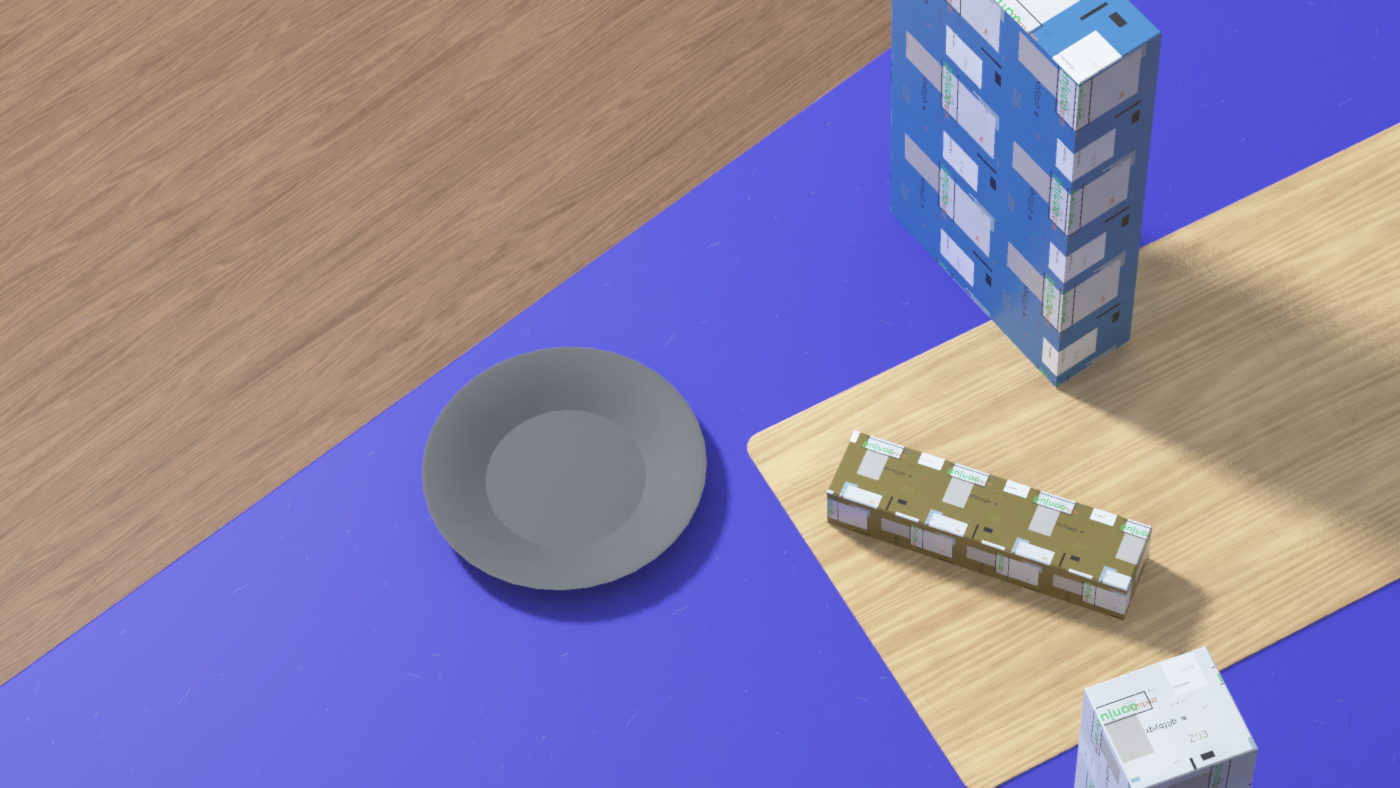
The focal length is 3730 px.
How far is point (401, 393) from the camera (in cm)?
335.1
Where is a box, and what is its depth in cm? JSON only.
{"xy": [989, 525], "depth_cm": 225.9}
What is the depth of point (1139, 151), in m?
2.19
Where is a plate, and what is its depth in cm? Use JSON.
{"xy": [564, 468], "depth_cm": 233.4}
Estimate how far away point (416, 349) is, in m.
3.38
